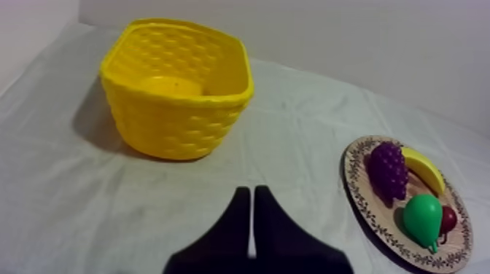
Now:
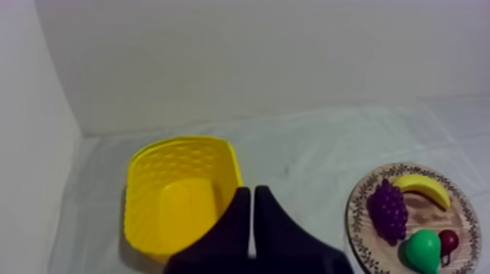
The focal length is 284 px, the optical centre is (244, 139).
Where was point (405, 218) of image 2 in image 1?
[407, 179]
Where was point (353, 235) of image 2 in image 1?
[349, 180]
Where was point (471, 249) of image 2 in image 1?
[463, 239]
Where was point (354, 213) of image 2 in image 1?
[350, 161]
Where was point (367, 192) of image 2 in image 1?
[365, 151]
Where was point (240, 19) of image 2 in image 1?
out of view
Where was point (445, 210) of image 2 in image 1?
[438, 196]
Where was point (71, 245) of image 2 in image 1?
[21, 103]
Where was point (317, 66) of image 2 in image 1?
[334, 30]
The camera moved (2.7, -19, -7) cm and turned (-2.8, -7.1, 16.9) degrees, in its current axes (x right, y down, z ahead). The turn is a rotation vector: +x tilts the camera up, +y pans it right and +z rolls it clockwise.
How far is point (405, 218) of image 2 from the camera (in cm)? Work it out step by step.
Same point in image 1: (407, 179)
Lens distortion: too large to triangulate
Depth by eye: about 44.8 cm
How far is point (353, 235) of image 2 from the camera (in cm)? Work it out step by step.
Same point in image 1: (349, 180)
Lens distortion: too large to triangulate
Depth by eye: about 47.5 cm
